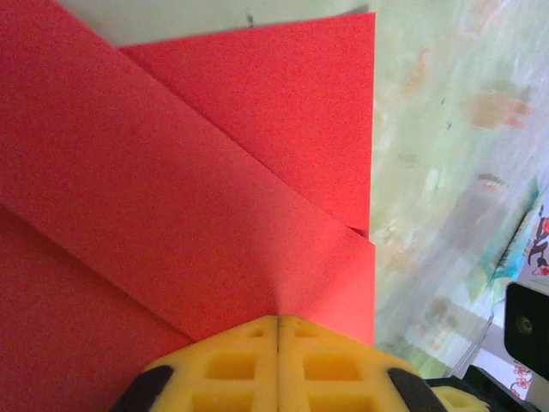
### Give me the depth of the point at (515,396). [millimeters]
174

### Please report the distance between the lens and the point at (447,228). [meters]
0.186

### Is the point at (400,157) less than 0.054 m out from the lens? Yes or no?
No.

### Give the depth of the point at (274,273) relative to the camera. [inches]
3.2

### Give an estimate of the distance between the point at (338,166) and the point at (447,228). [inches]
5.2

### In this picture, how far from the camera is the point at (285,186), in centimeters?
7.6

